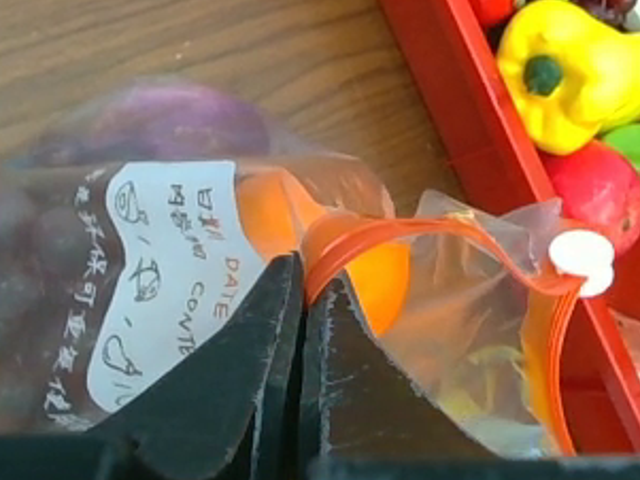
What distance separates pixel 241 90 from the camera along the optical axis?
43.3 cm

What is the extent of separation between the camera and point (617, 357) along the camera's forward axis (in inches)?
16.71

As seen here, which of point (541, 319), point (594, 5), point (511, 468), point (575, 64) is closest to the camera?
point (511, 468)

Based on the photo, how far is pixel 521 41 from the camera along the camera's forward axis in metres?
0.409

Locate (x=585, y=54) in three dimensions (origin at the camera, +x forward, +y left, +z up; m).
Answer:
(0.397, -0.131, 0.092)

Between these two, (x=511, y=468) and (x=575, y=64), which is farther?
(x=575, y=64)

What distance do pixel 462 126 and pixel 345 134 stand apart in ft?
0.217

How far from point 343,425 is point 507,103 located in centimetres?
35.9

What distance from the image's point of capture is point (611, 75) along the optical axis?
1.304ft

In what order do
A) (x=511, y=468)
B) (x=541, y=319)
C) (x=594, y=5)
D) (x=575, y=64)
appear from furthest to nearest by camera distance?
(x=594, y=5) > (x=575, y=64) > (x=541, y=319) > (x=511, y=468)

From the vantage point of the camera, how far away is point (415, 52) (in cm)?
47.0

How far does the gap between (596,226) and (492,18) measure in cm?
12.3

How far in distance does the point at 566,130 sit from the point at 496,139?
0.118 ft

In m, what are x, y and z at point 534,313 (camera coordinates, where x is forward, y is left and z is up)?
(0.123, -0.032, -0.011)

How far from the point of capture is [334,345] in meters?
0.103

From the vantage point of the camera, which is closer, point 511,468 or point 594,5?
point 511,468

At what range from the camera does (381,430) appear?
0.079m

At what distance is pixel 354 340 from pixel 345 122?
364 millimetres

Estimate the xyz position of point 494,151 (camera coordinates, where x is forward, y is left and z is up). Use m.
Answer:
(0.441, -0.094, 0.048)

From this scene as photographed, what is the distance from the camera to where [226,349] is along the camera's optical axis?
102mm

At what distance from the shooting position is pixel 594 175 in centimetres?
43.7

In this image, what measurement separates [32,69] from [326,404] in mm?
342
